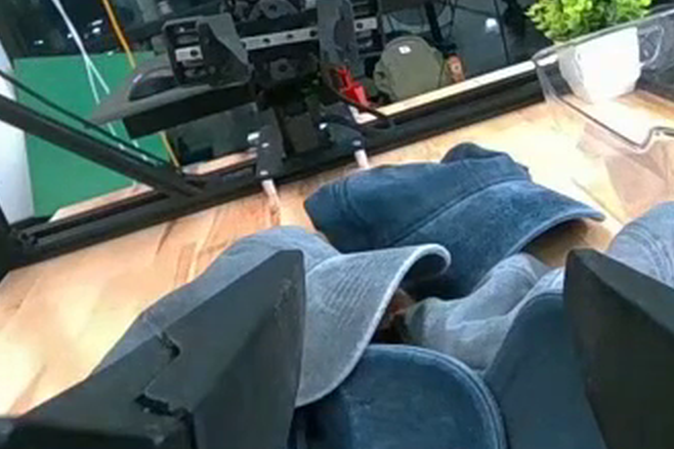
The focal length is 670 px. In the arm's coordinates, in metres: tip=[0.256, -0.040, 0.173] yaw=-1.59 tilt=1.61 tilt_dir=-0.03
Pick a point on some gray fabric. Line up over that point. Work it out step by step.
Gray fabric: pixel (355, 281)
Where the gripper would land: below the picture
Error right in the picture ≈ -0.059 m
Error up in the picture ≈ 0.224 m
Picture right, in the arm's axes = (cos(yaw), sin(yaw)) = (cos(-1.59), sin(-1.59)) = (-0.019, -1.000)
Picture up, in the arm's axes = (-sin(yaw), cos(yaw)) = (1.000, -0.019)
Move = error right * picture right + error up * picture up = -0.059 * (-0.019, -1.000) + 0.224 * (1.000, -0.019) = (0.225, 0.055) m
Target = tip + move = (0.256, -0.040) + (0.225, 0.055) = (0.481, 0.015) m
Length of the move = sqrt(0.225^2 + 0.055^2) = 0.232 m
Lined up before the move (within 0.02 m)? 0.232 >= 0.02, so no
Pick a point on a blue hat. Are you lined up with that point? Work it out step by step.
Blue hat: pixel (464, 201)
Where the gripper would land: below the picture
Error right in the picture ≈ 0.009 m
Error up in the picture ≈ 0.339 m
Picture right, in the arm's axes = (cos(yaw), sin(yaw)) = (cos(-1.59), sin(-1.59)) = (-0.019, -1.000)
Picture up, in the arm's axes = (-sin(yaw), cos(yaw)) = (1.000, -0.019)
Move = error right * picture right + error up * picture up = 0.009 * (-0.019, -1.000) + 0.339 * (1.000, -0.019) = (0.339, -0.015) m
Target = tip + move = (0.256, -0.040) + (0.339, -0.015) = (0.595, -0.055) m
Length of the move = sqrt(0.339^2 + (-0.015)^2) = 0.339 m
Lined up (within 0.02 m)? 0.339 >= 0.02, so no
